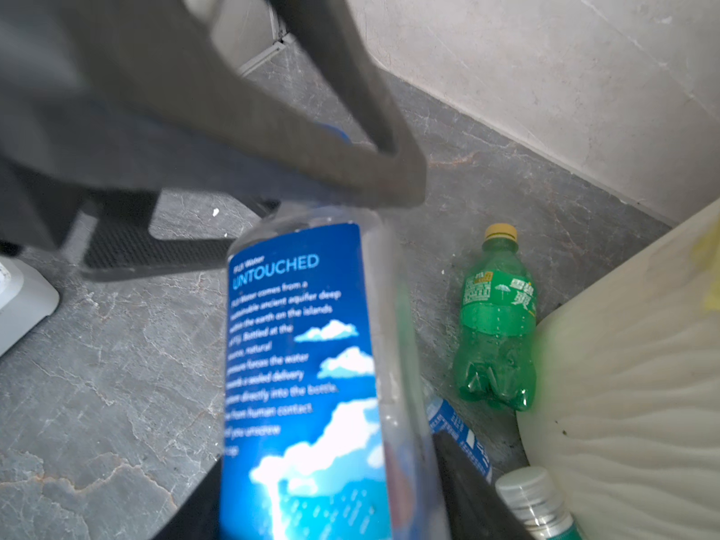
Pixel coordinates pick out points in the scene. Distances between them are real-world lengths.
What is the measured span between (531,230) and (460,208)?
82mm

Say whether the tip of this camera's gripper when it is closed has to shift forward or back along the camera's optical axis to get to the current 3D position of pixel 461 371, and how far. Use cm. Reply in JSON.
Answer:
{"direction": "forward", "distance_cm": 15.3}

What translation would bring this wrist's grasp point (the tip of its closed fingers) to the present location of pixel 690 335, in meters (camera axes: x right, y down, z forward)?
(0.144, -0.025, 0.040)

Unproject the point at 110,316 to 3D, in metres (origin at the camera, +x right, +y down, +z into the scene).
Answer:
(-0.252, 0.043, 0.292)

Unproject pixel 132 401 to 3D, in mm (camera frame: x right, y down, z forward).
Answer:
(-205, 111, 262)

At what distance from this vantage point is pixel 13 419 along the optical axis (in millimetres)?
251

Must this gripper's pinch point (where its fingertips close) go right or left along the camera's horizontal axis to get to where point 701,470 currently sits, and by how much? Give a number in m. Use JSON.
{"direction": "right", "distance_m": 0.143}

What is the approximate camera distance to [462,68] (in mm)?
423

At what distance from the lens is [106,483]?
237 mm

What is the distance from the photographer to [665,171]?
1.208 feet

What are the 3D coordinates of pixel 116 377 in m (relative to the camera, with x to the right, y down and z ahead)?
(-0.227, 0.094, 0.270)

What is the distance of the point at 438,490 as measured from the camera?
74 mm

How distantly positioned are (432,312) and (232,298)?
0.262 metres

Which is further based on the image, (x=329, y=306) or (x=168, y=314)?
(x=168, y=314)

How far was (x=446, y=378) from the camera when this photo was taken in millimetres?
286

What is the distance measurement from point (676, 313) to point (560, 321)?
0.112 metres

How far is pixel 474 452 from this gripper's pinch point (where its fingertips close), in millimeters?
155

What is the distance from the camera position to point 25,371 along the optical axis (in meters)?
0.267

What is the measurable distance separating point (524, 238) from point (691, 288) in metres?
0.222

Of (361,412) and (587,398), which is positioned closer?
(361,412)

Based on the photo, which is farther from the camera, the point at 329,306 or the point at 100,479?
the point at 100,479

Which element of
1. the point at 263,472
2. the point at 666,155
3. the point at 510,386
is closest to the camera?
the point at 263,472

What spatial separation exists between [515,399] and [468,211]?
8.07 inches

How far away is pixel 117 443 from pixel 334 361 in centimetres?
30.2

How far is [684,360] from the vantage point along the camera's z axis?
0.135 meters

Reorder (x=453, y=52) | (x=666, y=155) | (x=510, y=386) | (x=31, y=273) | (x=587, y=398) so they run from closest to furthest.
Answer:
1. (x=587, y=398)
2. (x=510, y=386)
3. (x=31, y=273)
4. (x=666, y=155)
5. (x=453, y=52)

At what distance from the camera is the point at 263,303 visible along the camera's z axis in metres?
0.067
